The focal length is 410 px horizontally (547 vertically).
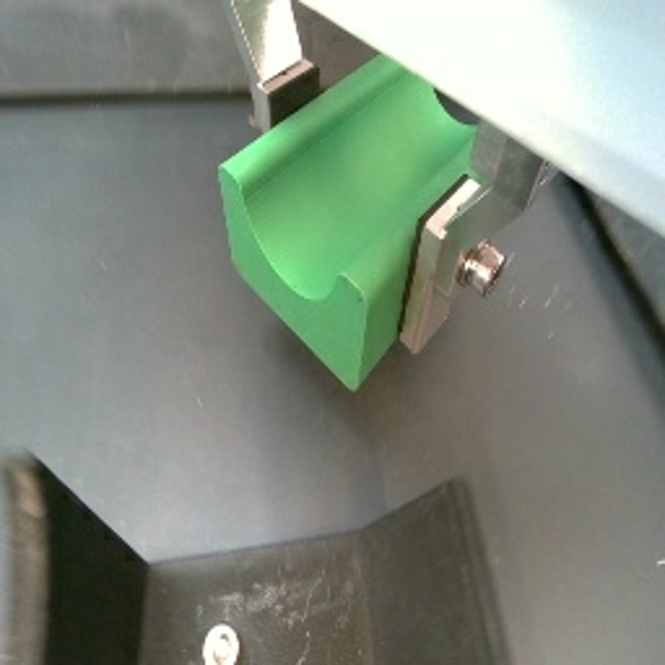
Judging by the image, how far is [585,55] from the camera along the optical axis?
0.057 meters

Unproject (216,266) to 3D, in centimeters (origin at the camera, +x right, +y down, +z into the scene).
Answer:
(-5.3, -2.5, 20.0)

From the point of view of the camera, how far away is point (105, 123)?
0.806ft

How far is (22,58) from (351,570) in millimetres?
282

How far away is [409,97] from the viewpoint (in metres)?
0.182

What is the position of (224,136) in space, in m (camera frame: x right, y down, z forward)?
(-0.060, -0.090, 0.244)

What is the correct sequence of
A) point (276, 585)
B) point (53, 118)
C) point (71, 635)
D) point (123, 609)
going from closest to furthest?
point (71, 635) < point (123, 609) < point (276, 585) < point (53, 118)

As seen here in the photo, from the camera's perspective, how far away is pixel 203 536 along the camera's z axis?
0.144 meters

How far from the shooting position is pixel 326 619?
0.128 m

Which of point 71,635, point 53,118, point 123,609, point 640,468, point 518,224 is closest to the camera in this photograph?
point 71,635

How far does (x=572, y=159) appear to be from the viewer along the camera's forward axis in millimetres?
64

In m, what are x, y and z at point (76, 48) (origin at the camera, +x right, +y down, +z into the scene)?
(-0.148, -0.129, 0.241)

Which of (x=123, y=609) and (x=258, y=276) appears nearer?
(x=123, y=609)

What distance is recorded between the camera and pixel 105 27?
0.240m

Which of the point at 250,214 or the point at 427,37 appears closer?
the point at 427,37

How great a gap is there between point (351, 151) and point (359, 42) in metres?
0.120

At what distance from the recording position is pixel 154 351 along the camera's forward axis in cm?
17.7

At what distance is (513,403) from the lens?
0.567 ft

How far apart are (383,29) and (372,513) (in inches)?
4.66

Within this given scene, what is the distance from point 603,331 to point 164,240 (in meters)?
0.217

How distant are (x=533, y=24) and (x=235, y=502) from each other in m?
0.137

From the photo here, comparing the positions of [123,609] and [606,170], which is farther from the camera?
[123,609]

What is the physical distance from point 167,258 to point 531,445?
177 mm
